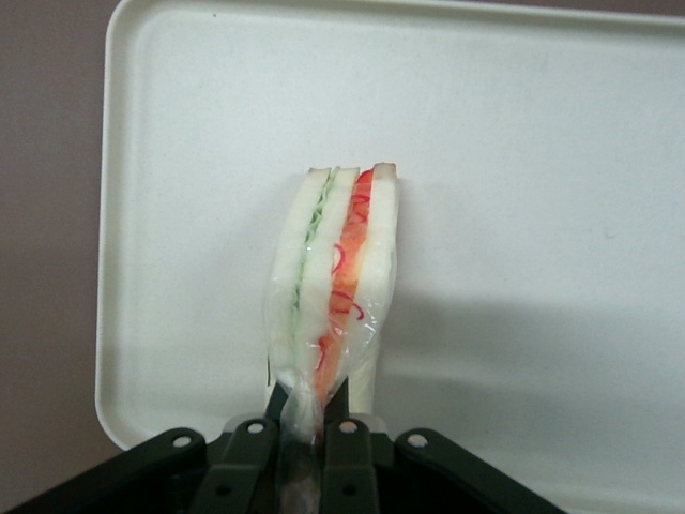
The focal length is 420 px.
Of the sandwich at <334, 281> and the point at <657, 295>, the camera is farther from the point at <657, 295>.
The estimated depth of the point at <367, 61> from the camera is 22.0 cm.
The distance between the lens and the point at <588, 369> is 23.1 cm.
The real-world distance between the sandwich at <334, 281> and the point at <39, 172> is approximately 20.5 cm.
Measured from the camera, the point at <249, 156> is 23.0 cm away.
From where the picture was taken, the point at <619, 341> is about 22.9 cm away.
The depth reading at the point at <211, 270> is 23.9 cm.
